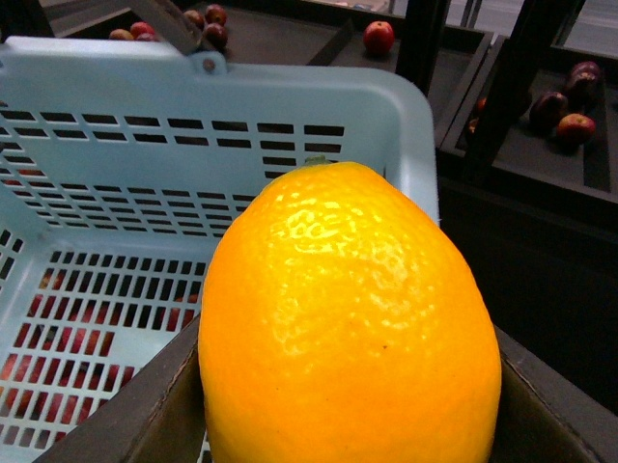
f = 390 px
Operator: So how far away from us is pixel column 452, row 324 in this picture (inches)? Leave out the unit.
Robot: 3
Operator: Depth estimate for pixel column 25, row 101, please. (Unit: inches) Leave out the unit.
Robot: 10
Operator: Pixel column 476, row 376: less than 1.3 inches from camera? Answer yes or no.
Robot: no
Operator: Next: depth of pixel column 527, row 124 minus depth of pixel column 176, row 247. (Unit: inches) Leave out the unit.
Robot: 22
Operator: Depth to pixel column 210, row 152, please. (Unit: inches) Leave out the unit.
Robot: 11
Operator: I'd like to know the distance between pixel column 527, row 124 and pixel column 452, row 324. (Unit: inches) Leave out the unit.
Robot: 42
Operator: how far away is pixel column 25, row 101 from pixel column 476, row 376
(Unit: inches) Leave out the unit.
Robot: 12
